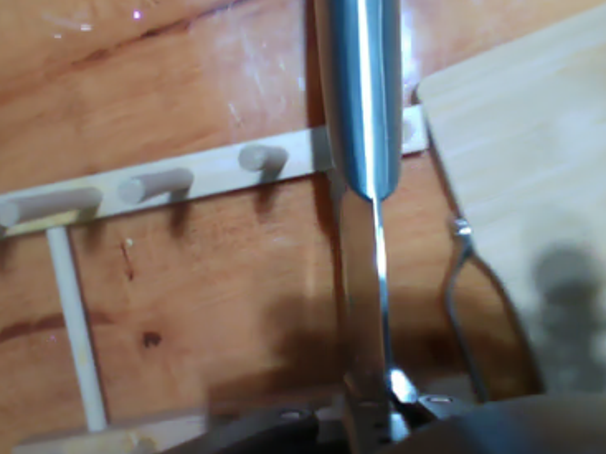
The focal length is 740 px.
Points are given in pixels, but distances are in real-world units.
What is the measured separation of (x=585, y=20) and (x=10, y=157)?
0.852 ft

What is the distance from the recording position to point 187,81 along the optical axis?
13.32 inches

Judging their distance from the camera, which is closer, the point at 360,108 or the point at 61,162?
the point at 360,108

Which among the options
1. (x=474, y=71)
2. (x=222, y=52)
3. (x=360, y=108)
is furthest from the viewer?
(x=222, y=52)

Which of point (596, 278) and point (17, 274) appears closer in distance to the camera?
point (596, 278)

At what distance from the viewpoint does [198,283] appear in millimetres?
347

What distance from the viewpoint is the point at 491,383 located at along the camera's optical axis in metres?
0.34

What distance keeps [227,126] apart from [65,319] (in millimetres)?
120

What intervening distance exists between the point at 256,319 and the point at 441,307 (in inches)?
3.32

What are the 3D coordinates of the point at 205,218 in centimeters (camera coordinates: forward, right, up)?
(34.4, -4.5, 0.4)

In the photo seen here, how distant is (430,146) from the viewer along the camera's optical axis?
336 millimetres

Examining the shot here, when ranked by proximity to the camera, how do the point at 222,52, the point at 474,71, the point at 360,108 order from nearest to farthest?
the point at 360,108 → the point at 474,71 → the point at 222,52

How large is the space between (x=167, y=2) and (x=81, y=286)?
0.453ft

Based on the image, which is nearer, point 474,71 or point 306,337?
point 474,71

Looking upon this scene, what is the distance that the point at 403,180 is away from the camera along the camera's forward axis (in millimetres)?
340

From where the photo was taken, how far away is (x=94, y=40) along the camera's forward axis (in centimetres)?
33.8

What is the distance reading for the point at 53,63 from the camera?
1.113 feet

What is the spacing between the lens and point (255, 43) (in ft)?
1.10

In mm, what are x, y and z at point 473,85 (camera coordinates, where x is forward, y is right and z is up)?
(317, 71, 59)

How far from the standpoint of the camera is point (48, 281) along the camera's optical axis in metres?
0.35

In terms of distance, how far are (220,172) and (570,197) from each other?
14.7 cm

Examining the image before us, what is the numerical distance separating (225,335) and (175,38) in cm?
13.9

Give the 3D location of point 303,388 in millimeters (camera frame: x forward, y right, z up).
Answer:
(349, 0, -75)
